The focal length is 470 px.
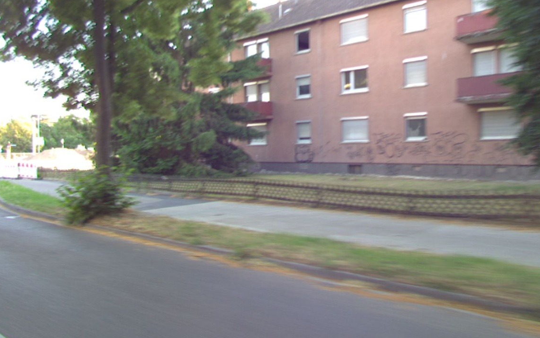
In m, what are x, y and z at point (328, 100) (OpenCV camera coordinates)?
(3.51, -3.93, 27.61)

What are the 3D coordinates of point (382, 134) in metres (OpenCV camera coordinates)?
(6.06, -1.82, 25.09)

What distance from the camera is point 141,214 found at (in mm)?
11776

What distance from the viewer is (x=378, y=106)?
25.1 metres

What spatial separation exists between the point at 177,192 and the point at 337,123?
13.3 m

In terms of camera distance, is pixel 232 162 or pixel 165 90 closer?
pixel 165 90

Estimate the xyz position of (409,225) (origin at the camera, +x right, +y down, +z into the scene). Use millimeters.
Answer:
(2689, 1051, 8960)

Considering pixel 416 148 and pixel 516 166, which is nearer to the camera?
pixel 516 166

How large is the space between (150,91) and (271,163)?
18.8m

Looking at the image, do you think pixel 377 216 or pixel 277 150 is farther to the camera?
pixel 277 150

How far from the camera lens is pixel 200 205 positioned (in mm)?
13894

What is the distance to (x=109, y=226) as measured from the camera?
10615mm

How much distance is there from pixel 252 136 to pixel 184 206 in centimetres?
1196

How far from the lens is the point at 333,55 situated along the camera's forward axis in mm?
27243

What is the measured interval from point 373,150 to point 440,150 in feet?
12.8

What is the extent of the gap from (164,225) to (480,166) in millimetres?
16594

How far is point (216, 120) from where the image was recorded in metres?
26.5

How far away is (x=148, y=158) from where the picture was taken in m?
26.8

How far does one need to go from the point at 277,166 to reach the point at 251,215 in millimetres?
19701

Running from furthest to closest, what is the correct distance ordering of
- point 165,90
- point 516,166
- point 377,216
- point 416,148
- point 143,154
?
point 143,154 → point 416,148 → point 516,166 → point 165,90 → point 377,216

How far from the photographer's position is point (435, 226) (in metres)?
8.67

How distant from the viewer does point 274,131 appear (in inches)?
1222

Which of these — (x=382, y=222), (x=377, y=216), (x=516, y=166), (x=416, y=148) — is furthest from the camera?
(x=416, y=148)
